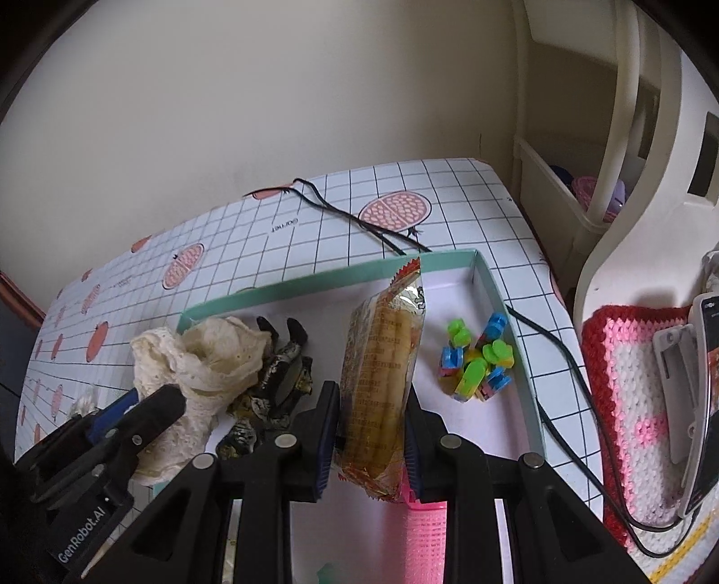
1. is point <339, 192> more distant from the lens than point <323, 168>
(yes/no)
no
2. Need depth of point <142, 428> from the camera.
8.5 cm
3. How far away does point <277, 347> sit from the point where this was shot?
18.2 cm
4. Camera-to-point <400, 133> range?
32.0 cm
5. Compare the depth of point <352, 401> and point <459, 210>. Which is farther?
point <459, 210>
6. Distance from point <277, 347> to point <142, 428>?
10.8 cm
